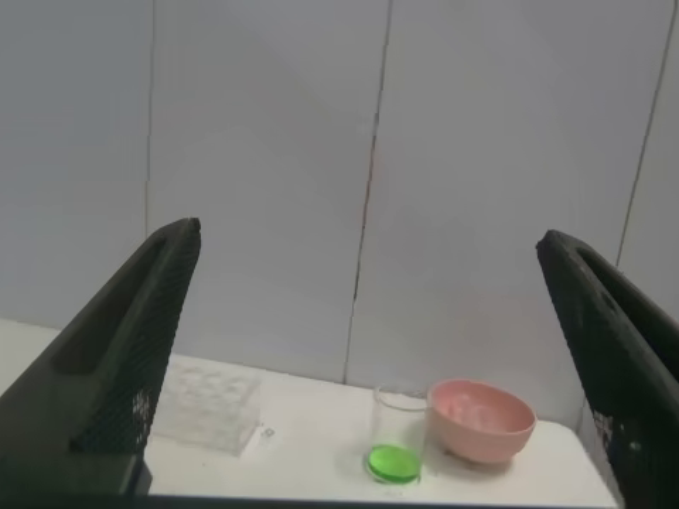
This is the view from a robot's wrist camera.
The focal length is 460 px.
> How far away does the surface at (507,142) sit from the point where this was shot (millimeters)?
Roughly 708 millimeters from the viewpoint.
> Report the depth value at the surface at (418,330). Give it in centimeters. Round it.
The depth is 79 centimeters.
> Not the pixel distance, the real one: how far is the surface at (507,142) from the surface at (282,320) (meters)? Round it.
It comes to 0.48 meters.
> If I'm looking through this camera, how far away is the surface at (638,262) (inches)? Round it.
I'd estimate 28 inches.
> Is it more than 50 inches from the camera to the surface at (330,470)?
no
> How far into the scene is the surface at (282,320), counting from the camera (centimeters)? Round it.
It's 83 centimeters away.
